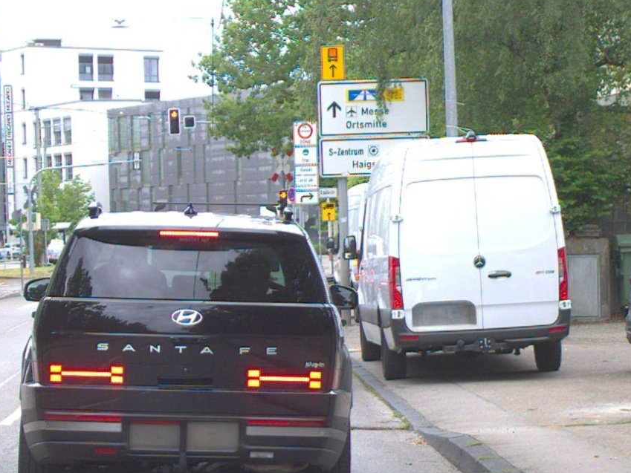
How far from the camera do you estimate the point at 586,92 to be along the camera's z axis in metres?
42.7

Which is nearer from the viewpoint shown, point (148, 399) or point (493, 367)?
point (148, 399)

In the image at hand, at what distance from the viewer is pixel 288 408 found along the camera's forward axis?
13354mm

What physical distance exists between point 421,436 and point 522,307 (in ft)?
20.8

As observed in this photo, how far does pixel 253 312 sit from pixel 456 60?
30009mm

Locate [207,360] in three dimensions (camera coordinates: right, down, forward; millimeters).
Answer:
(-568, 647, 13365)

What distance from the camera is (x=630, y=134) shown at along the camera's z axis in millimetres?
43307

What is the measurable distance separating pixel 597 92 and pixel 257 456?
99.7 ft

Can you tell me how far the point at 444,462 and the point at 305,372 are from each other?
5382 mm

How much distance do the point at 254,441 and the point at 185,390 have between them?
0.50m

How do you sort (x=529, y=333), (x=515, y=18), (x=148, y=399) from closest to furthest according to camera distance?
(x=148, y=399) < (x=529, y=333) < (x=515, y=18)

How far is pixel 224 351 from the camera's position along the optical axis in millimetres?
13384

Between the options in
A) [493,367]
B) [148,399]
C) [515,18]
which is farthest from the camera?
[515,18]

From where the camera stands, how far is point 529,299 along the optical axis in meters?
27.2

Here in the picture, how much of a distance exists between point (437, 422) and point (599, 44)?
20318 mm

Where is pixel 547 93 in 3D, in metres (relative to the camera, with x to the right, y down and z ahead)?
(4.06, -2.49, 44.83)

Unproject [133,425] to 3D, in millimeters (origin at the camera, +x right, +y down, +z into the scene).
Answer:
(-956, 985, 13318)

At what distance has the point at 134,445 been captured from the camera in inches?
525

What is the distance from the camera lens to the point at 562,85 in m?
46.8

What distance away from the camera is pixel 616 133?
43.4 meters

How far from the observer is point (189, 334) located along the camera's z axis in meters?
13.2

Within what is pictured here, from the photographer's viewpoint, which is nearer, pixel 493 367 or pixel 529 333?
pixel 529 333
